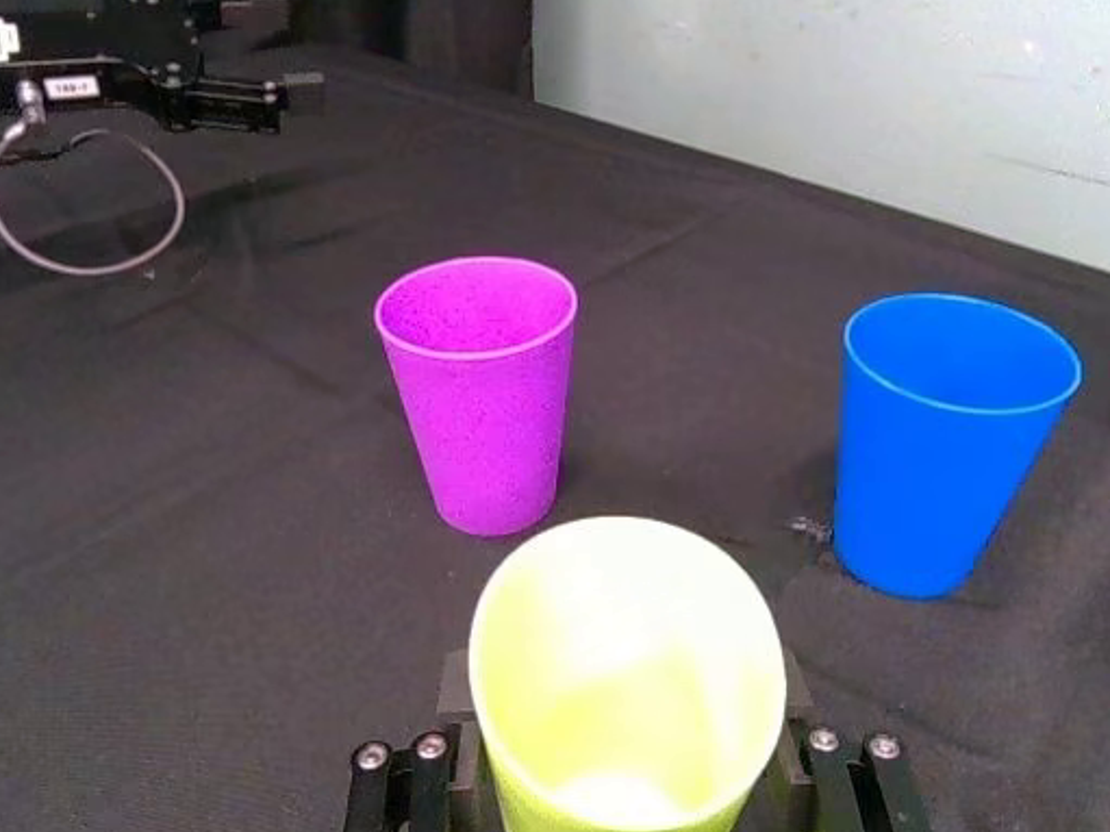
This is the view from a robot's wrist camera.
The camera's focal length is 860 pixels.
Query: Need to know how long the blue cup at (959, 383) is before moving on.
A: 0.18m
B: 0.09m
C: 0.35m
D: 0.69m
Result: B
Query: The purple cup at (476, 331) width?
A: 0.05m
B: 0.03m
Result: A
Query: Could you figure out which of the yellow-green cup at (626, 654) and the purple cup at (476, 331) is farther away?
A: the yellow-green cup
B: the purple cup
Result: B
Query: need width of the blue cup at (959, 383)
A: 0.02m
B: 0.06m
C: 0.03m
Result: B
